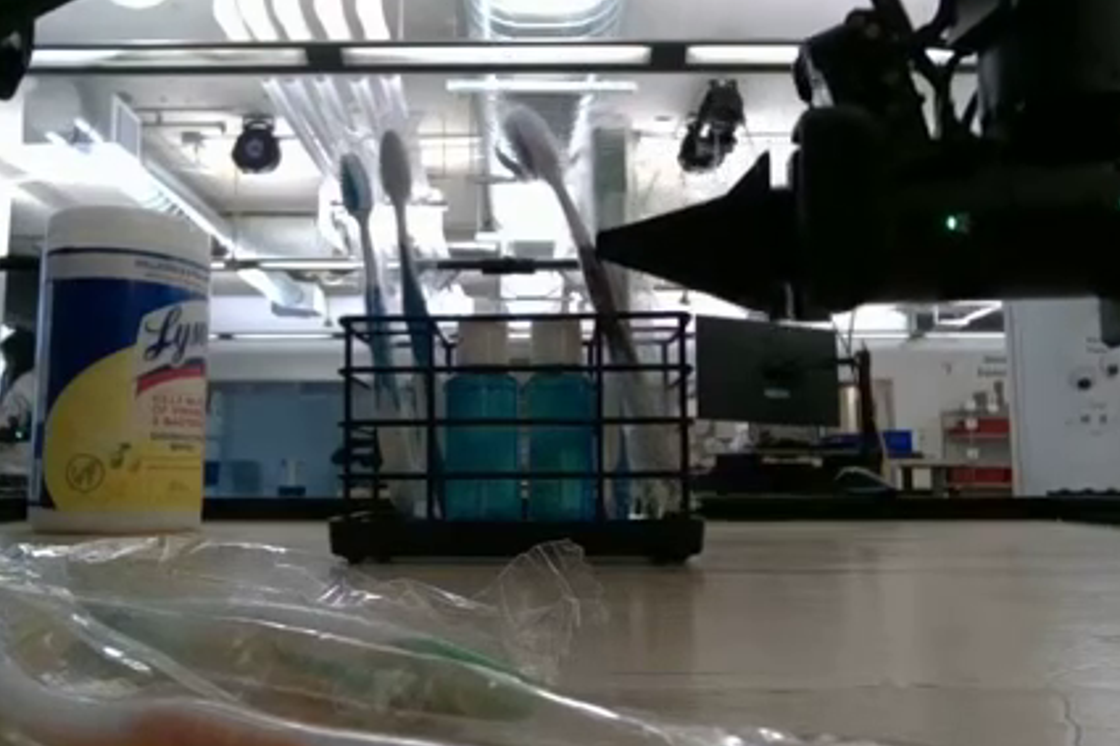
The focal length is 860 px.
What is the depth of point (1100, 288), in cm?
32.3
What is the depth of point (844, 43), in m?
0.311
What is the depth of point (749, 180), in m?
0.332
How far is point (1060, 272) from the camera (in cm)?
31.7
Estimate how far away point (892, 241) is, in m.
0.322
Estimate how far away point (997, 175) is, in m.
0.318
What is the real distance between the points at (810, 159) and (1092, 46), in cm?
14.0
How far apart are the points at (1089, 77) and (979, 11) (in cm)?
5.7
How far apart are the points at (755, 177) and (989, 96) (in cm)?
10.5
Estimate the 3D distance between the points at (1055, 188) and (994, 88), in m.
0.052
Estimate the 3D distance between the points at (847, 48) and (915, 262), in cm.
8.2
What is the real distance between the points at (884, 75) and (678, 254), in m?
0.097
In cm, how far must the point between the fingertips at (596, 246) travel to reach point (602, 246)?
0.6
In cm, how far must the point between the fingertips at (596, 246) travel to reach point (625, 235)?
1.6
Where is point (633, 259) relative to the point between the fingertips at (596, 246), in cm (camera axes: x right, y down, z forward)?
1.4, 0.7, -1.2
